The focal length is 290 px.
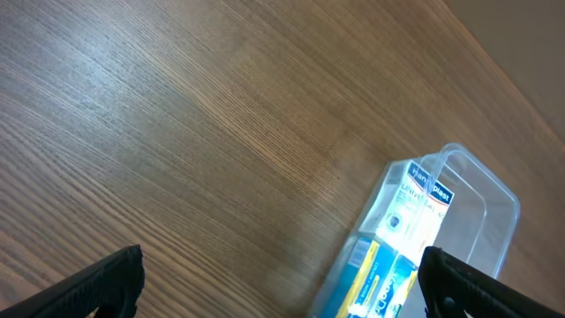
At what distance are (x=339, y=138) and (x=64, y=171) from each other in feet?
0.978

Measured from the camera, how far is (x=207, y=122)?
0.313 metres

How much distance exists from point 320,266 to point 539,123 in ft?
1.638

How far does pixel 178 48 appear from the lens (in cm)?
30.9

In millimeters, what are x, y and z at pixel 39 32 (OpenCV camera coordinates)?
(-229, -119, 266)

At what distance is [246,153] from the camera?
0.325m

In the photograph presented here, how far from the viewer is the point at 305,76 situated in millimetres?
360

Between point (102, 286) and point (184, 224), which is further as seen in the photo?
point (184, 224)

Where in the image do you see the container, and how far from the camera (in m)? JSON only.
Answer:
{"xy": [481, 191], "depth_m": 0.451}

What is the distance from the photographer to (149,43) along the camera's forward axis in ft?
0.982

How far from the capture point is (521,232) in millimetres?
477

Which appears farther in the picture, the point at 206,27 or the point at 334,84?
the point at 334,84

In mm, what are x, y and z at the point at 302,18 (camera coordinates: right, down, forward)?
(24, -180, 366)

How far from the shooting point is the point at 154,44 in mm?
301

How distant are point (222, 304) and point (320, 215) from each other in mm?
148

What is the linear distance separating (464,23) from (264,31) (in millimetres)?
356

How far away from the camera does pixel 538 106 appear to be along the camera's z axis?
51.7cm

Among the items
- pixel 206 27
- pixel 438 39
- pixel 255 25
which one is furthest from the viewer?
pixel 438 39
